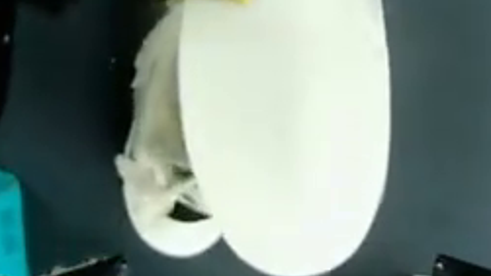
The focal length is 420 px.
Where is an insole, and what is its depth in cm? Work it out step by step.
Location: (298, 14)
Opposite edges: (180, 22), (383, 10)
Size in pixels = √((383 - 180)² + (22 - 10)²) = 203 px
Physical size ≈ 7.9 cm
Depth = focal length × physical size / size in pixels = 420 × 7.9 / 203 = 16.3 cm
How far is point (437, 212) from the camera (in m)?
0.34
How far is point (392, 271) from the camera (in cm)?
35.5
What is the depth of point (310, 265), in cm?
16.3
